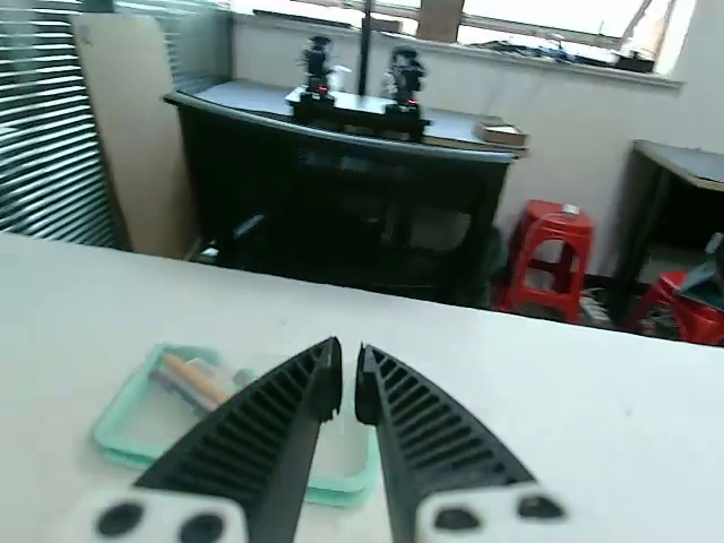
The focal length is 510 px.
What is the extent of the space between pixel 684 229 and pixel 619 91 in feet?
2.001

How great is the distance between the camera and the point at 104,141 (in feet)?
3.752

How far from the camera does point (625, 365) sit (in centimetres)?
56.8

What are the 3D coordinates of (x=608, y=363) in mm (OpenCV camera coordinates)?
(260, 102, 568)

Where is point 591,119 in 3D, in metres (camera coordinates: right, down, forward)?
(0.871, -0.609, 2.047)

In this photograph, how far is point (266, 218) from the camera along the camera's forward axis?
0.767 m

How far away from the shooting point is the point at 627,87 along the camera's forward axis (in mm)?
1984

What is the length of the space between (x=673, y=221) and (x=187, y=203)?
1837mm

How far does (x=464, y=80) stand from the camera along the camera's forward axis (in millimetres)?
2026

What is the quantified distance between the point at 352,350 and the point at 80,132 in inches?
35.98

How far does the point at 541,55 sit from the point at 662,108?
1.699 ft

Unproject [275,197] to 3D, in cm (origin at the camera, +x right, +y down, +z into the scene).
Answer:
(-13.9, -10.6, 72.8)

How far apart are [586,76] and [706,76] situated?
1.466ft

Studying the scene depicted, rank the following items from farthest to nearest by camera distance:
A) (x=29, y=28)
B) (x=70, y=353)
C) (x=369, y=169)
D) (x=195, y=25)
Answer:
(x=195, y=25) > (x=29, y=28) > (x=369, y=169) > (x=70, y=353)

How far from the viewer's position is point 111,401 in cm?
42.1

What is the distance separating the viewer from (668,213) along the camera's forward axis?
203.4 cm

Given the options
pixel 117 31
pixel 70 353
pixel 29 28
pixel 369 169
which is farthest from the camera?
pixel 117 31

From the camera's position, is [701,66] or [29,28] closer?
[29,28]

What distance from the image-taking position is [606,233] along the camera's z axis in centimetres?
224.2

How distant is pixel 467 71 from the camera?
201.0 centimetres

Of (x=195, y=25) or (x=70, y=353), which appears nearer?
(x=70, y=353)

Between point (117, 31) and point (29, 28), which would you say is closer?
point (29, 28)

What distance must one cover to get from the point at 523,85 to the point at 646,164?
0.614 metres
